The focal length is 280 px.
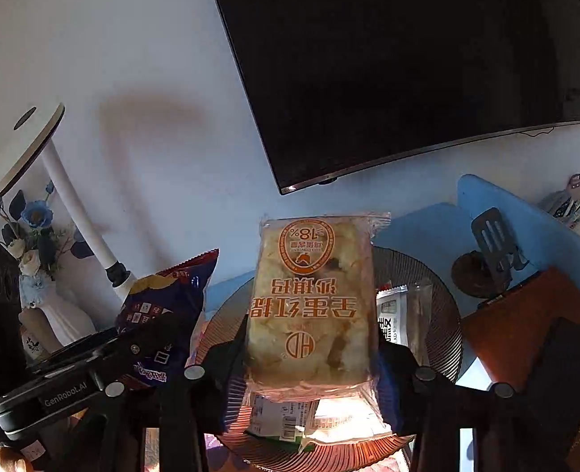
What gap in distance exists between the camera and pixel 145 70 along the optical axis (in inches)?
12.61

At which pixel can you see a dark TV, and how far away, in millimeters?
[418,65], 285 millimeters

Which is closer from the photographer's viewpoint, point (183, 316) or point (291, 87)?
point (183, 316)

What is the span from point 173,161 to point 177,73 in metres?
0.139

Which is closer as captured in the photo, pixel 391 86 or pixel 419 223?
pixel 391 86

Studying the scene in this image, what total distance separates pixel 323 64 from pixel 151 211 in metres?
0.349

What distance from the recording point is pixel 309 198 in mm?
465

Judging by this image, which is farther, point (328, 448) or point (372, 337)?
point (328, 448)

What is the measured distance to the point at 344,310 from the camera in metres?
0.102

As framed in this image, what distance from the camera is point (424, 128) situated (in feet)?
1.073

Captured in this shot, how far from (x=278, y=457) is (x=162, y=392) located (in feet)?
0.521

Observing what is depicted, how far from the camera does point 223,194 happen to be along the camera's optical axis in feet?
1.439

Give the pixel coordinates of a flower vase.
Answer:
(52, 305)

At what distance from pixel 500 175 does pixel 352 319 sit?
2.074ft

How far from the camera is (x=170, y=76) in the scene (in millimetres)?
334

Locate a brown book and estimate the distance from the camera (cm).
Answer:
[513, 333], 21.2 cm

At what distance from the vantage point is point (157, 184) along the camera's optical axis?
1.346 ft

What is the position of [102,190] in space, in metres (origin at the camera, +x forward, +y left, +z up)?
(0.394, 0.325, 0.083)

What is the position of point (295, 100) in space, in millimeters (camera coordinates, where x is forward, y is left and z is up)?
(295, -4, 158)

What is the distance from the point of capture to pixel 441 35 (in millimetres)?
263

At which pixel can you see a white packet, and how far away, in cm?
[391, 320], 21.9 cm
